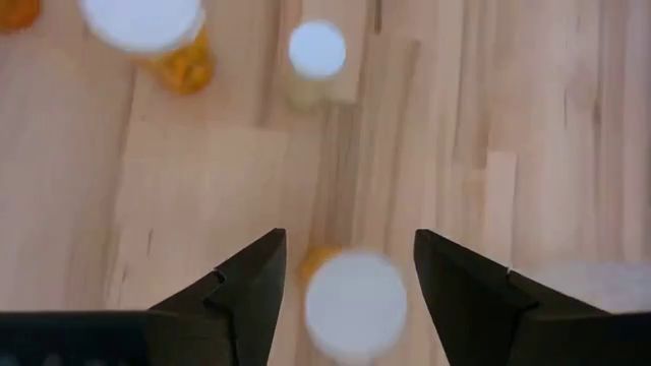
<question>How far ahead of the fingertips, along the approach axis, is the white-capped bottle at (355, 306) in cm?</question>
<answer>1.8</answer>
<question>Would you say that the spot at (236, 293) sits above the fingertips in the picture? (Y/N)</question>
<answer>N</answer>
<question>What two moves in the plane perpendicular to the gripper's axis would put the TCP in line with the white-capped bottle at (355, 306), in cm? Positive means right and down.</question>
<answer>0.3, 4.2</answer>
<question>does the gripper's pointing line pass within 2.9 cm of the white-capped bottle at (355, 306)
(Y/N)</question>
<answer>N</answer>
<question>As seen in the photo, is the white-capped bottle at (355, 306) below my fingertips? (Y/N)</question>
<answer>Y</answer>
